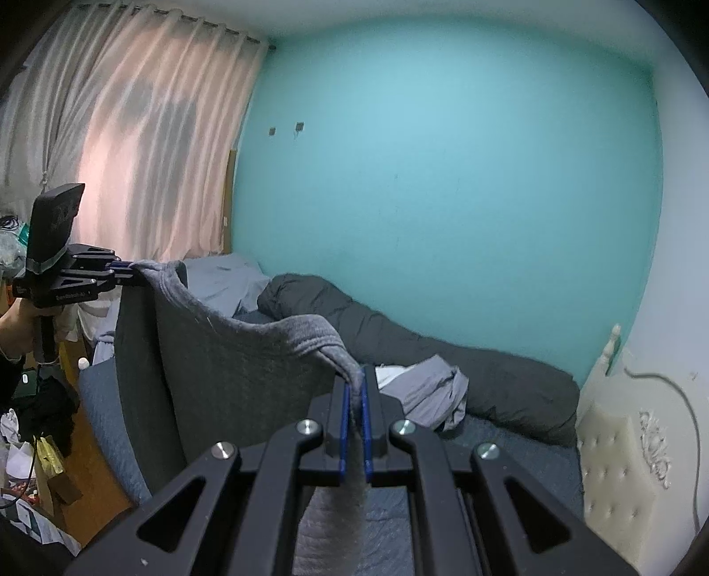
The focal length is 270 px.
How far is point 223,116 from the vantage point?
153.2 centimetres

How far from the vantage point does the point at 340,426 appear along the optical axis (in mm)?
91

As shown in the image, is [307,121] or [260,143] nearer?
[307,121]

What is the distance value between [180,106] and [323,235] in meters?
1.43

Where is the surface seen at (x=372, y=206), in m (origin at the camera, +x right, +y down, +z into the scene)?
(0.101, -0.552, 1.458)

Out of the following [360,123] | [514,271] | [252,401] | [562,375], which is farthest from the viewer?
[360,123]

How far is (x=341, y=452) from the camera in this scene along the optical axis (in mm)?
81

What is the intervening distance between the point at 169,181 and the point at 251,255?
89.2 cm

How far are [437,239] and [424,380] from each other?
72.7cm

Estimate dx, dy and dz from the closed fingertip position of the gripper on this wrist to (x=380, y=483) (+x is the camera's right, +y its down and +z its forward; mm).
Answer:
(8, 23, -52)

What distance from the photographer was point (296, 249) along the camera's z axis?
5.855ft

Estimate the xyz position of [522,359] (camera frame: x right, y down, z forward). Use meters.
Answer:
(0.833, 0.268, 1.155)

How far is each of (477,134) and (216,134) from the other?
1804 mm

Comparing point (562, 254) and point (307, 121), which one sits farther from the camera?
point (307, 121)

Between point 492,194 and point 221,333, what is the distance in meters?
1.35

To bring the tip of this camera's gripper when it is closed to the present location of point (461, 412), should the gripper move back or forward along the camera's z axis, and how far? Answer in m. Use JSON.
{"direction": "forward", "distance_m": 0.828}

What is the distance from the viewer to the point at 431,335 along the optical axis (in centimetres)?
146.4

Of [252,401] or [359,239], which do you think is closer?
[252,401]

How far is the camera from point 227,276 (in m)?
1.66

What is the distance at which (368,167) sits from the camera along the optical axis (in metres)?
1.41

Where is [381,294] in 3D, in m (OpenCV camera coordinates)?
(0.152, -0.060, 1.560)

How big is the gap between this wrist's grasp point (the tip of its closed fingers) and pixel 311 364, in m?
0.02

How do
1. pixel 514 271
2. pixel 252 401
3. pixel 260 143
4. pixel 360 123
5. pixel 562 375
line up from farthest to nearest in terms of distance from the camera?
pixel 260 143
pixel 360 123
pixel 514 271
pixel 562 375
pixel 252 401

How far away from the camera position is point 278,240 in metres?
1.85

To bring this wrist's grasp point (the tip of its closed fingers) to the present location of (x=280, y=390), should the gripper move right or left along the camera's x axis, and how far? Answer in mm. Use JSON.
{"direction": "left", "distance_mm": 43}

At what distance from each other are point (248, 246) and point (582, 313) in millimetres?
2279

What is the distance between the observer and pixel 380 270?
1529mm
